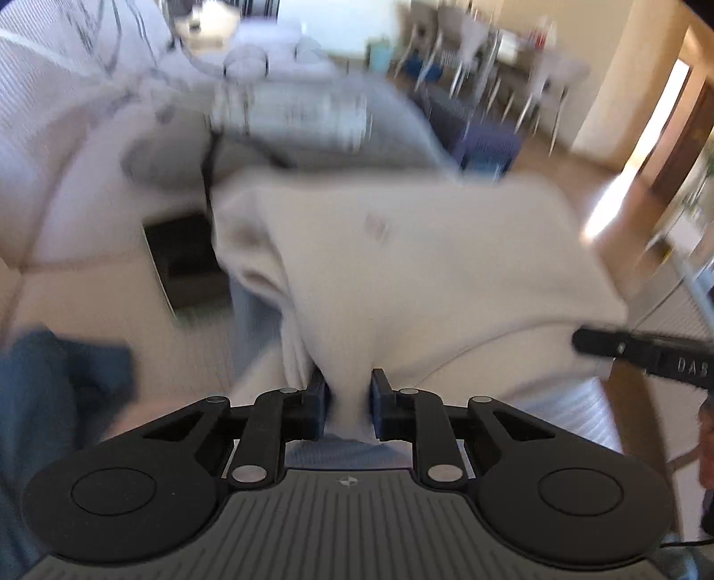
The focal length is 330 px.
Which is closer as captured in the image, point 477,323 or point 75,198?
point 477,323

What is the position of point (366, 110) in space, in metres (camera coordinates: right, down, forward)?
(0.021, -0.205, 0.324)

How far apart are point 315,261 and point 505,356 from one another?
4.14 inches

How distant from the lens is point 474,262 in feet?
0.580

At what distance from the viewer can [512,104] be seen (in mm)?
2185

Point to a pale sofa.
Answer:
(67, 277)

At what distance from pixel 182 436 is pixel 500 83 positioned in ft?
9.288

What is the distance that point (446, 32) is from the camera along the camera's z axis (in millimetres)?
1828

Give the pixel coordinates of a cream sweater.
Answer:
(401,267)

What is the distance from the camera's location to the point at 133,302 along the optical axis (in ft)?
0.790

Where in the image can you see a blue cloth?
[58,379]

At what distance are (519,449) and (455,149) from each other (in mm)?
756

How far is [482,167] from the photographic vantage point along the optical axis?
2.455ft

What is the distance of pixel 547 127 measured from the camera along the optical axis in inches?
89.30

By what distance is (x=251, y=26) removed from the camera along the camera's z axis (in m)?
1.048

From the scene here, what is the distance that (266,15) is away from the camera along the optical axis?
2130mm

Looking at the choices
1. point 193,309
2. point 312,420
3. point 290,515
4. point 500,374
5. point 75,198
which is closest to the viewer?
point 290,515

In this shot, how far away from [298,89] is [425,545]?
39.3 cm

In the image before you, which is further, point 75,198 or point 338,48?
point 338,48

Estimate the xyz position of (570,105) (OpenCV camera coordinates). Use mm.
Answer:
(1937, -1677, 2043)
